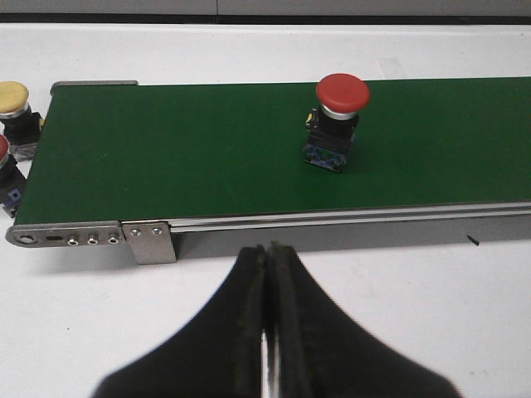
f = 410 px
Question: For a person facing the camera, which one is on their right, the red button at (345, 94) or the yellow button at (13, 93)? Return JSON.
Answer: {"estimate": "the yellow button"}

Question: If the picture were rotated 90 degrees clockwise, would the yellow button at (13, 93) appear below or above the red button at (345, 94)? Return JSON.
Answer: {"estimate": "above"}

